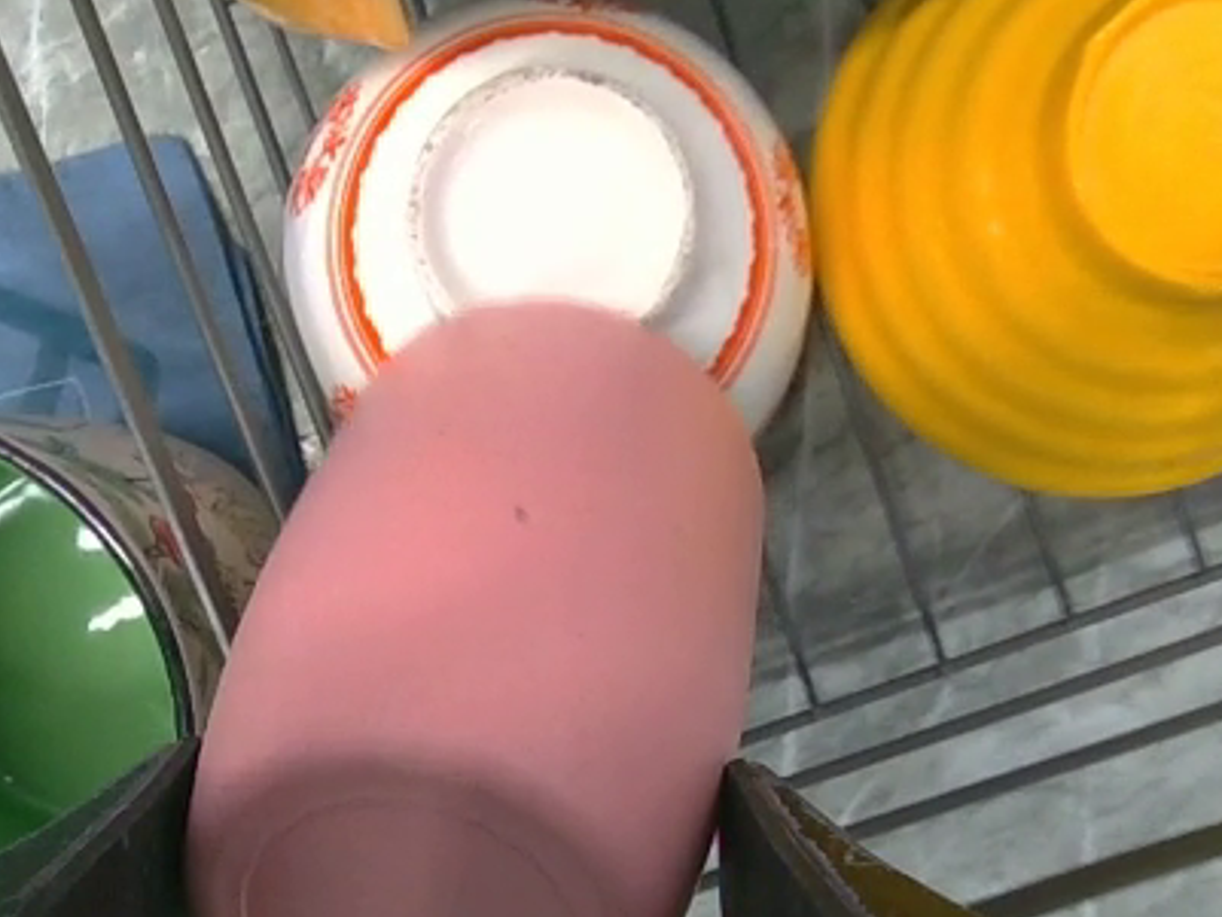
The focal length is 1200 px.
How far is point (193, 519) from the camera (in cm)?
18.8
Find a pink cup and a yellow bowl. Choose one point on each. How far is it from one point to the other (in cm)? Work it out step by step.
Pink cup: at (473, 729), depth ≈ 12.0 cm
Yellow bowl: at (1116, 181), depth ≈ 20.8 cm
Difference across the image ≈ 14.2 cm
Depth difference = 20.8 − 12.0 = 8.8 cm
Total distance = √(difference across the image² + depth difference²) = √(14.2² + 8.8²) = 16.7 cm
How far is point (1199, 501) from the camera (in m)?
0.284
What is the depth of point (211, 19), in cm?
27.7
